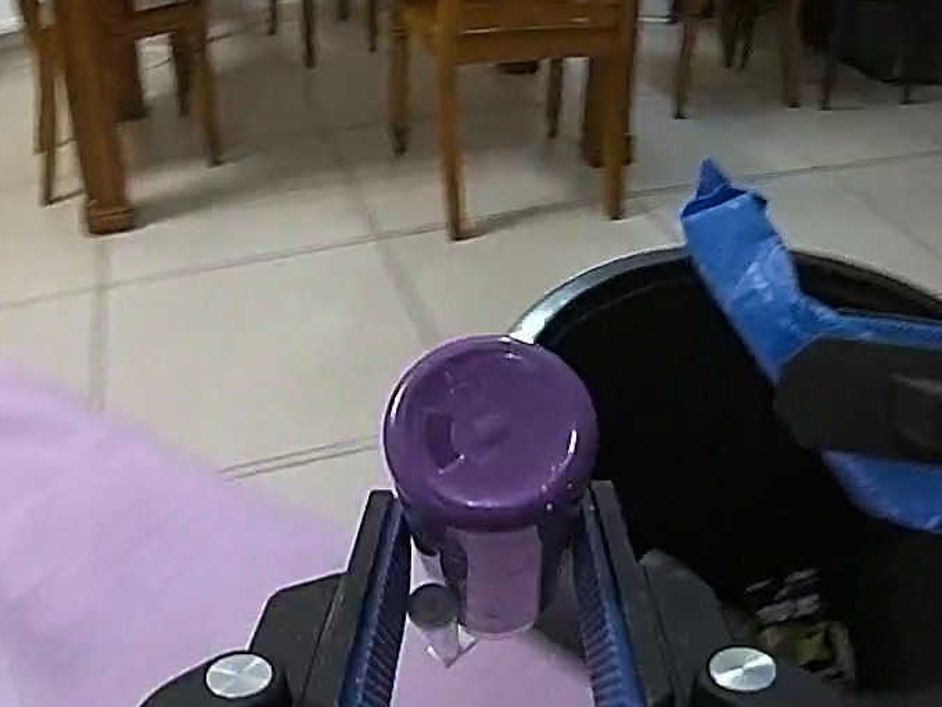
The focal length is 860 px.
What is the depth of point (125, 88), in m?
2.513
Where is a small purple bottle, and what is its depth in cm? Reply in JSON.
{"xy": [492, 427], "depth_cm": 9.8}
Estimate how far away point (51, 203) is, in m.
2.085
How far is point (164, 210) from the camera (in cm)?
205.2
